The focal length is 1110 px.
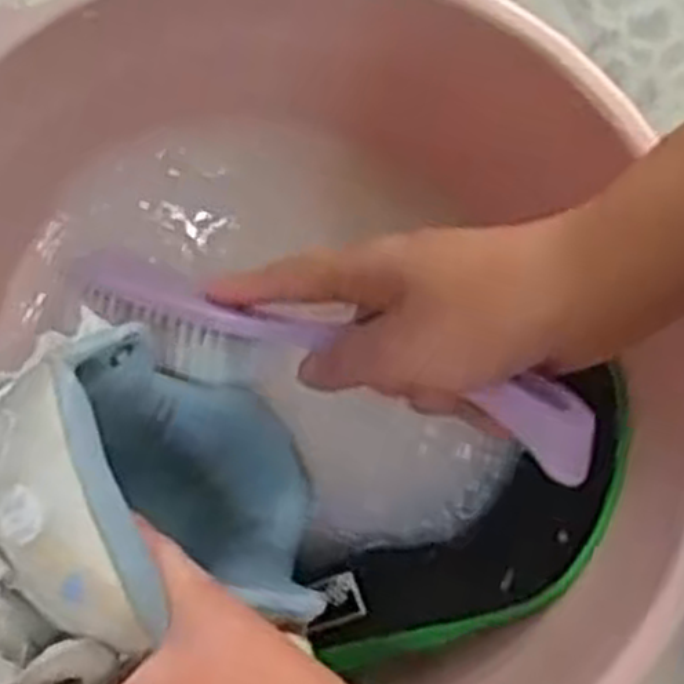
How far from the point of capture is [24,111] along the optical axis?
1.342 ft

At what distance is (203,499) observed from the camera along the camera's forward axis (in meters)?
0.445

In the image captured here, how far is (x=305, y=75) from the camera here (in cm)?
45.7

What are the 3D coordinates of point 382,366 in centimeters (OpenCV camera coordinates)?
(1.3, 0.8, 37.2)

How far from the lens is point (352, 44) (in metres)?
0.437

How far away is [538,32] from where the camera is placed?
0.403 m

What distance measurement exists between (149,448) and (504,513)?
0.153 m

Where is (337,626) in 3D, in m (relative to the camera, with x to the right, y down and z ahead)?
(-0.003, 0.112, 0.443)

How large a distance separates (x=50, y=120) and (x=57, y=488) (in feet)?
0.611

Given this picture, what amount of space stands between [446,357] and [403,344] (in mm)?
15

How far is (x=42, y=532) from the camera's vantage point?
288mm

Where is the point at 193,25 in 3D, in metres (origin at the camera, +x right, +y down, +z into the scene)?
(-0.058, -0.123, 0.420)

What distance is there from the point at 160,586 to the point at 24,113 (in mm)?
202

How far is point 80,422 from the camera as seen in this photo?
1.008 ft

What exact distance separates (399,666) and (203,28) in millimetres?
254

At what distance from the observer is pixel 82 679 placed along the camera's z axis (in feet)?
0.986

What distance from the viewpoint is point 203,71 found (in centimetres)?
44.9
